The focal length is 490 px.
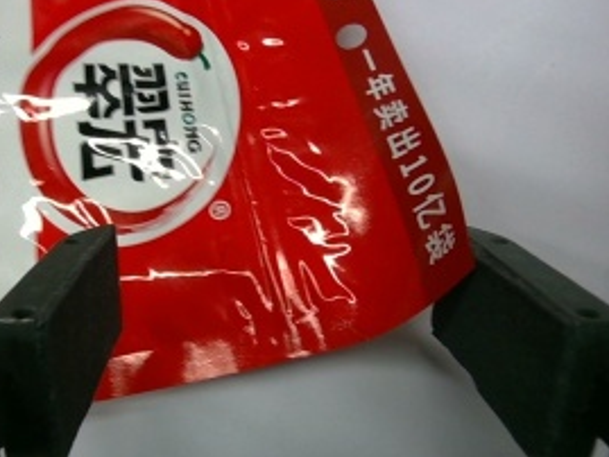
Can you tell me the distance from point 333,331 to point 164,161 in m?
0.061

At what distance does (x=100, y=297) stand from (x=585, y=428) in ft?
0.244

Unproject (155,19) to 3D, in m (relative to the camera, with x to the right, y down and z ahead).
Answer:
(-0.046, -0.065, 0.146)

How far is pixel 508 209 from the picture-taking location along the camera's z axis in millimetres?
130

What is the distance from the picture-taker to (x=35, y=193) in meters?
0.120

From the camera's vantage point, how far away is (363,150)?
4.69 inches

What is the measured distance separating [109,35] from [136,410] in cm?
11.0

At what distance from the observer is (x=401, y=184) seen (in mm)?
114

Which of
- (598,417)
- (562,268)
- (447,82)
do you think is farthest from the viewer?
(447,82)

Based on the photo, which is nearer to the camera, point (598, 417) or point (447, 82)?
point (598, 417)

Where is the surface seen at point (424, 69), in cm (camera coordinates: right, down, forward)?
(3.4, -4.6, 14.8)

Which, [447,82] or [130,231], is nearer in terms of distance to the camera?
[130,231]

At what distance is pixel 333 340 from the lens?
105 mm

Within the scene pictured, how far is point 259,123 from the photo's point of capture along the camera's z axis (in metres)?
0.128

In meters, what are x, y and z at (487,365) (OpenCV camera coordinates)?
(0.029, 0.022, 0.084)

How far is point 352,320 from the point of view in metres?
0.105

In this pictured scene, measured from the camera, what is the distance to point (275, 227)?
0.379 feet

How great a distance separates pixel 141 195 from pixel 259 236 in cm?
3.3

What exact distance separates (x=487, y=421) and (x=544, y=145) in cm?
7.3

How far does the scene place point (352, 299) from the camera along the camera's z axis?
0.350ft

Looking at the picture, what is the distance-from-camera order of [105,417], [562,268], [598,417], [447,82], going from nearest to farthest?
[598,417], [105,417], [562,268], [447,82]

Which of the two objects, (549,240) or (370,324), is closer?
(370,324)

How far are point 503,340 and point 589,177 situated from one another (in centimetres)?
7.4
